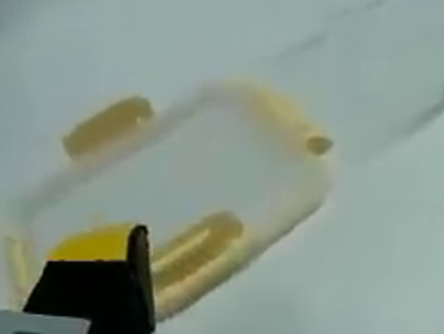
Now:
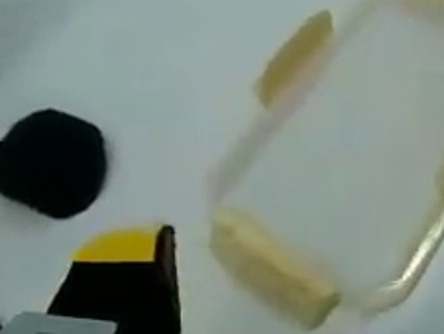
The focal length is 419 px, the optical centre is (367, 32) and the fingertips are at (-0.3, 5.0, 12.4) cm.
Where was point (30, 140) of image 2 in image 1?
out of view
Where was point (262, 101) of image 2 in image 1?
[69, 154]
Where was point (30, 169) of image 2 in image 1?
out of view
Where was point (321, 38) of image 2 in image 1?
[135, 118]
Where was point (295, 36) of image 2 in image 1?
[106, 111]
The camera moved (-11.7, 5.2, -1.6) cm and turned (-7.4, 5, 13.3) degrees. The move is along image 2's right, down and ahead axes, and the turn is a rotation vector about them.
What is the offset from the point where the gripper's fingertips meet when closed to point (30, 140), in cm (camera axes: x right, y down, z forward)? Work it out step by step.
In image 1: out of view, so can't triangulate
Depth by eye ~ 18.1 cm
Right of the camera ~ -19.9 cm
Down from the camera ~ 6.4 cm
Offset = (right, down, depth) - fingertips = (-19.9, 6.4, 18.1) - (-0.3, 5.0, 12.4) = (-19.6, 1.4, 5.7) cm
Would the fingertips close on that exact spot? no
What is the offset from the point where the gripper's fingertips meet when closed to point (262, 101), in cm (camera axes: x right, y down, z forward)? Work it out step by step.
In image 1: (69, 154)
Lens distortion: too large to triangulate
Depth by eye ~ 20.1 cm
Right of the camera ~ -5.2 cm
Down from the camera ~ 3.4 cm
Offset = (right, down, depth) - fingertips = (-5.2, 3.4, 20.1) - (-0.3, 5.0, 12.4) = (-4.9, -1.6, 7.7) cm
Would the fingertips close on that exact spot? no
